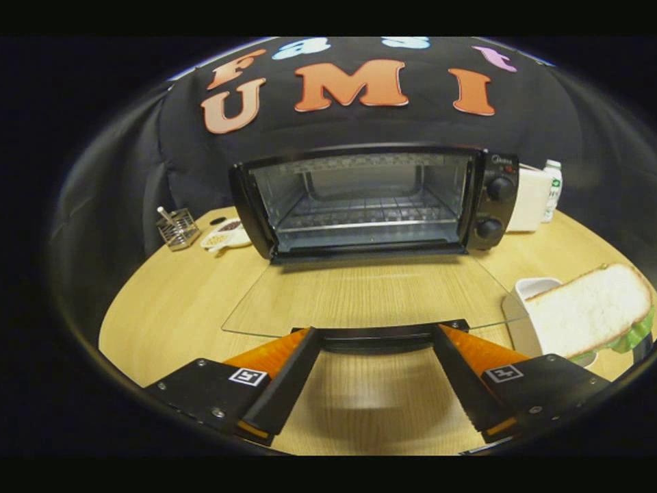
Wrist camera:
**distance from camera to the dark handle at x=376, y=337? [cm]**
17.1

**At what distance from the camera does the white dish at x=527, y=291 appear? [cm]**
16.9

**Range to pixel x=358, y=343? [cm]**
17.4

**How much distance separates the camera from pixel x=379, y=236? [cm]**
33.1

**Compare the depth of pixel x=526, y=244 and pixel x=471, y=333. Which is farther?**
pixel x=526, y=244

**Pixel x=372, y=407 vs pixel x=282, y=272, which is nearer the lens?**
pixel x=372, y=407

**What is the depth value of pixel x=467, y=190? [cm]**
23.3

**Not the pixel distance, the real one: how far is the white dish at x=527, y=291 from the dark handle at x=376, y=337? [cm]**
17.9

